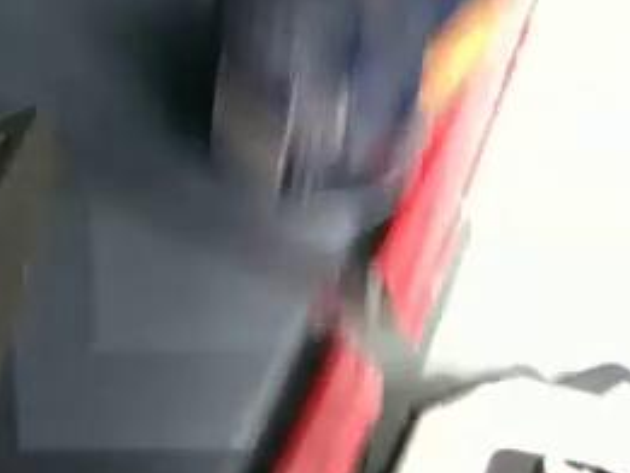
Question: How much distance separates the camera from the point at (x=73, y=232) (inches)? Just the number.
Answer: 8.4

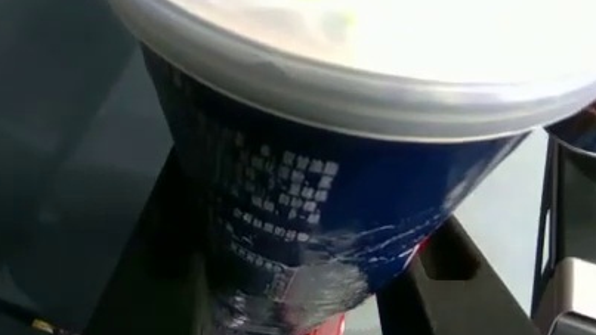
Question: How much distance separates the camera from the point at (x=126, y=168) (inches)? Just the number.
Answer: 9.6

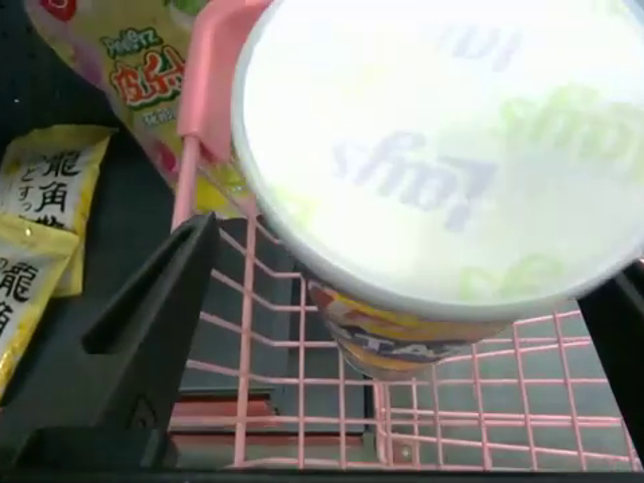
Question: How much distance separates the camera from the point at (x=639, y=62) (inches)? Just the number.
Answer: 2.6

